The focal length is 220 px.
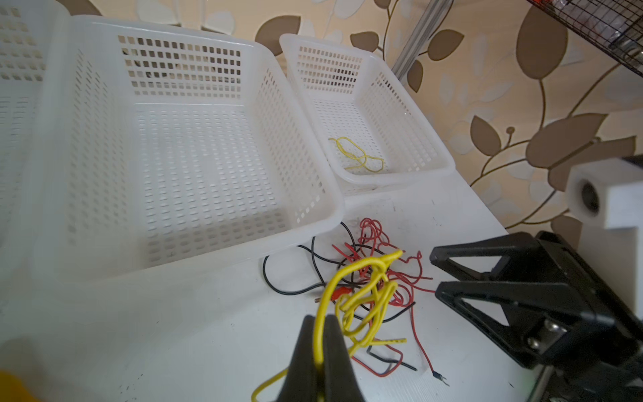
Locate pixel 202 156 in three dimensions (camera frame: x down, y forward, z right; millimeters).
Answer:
(-65, 355, -189)

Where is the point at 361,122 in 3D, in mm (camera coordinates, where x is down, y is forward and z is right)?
(-182, 556, 100)

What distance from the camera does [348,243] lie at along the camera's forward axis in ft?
1.220

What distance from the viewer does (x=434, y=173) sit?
0.377 meters

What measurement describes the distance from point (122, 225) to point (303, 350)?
28.3 centimetres

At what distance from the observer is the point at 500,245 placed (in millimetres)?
187

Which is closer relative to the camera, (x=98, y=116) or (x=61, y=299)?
(x=61, y=299)

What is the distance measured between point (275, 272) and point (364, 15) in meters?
0.588

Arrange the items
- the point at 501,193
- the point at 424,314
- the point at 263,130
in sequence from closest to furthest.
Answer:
1. the point at 424,314
2. the point at 263,130
3. the point at 501,193

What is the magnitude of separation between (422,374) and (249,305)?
0.822ft

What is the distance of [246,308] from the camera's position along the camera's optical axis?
0.274 metres

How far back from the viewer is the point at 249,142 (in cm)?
40.2

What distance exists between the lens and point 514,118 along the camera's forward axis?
1.776 ft

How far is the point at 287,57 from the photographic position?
0.402 metres

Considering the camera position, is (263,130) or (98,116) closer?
(98,116)

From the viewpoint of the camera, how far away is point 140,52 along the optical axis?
0.324 m

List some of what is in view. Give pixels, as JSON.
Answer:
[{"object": "yellow cable", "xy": [347, 270]}]

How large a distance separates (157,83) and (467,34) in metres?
0.717
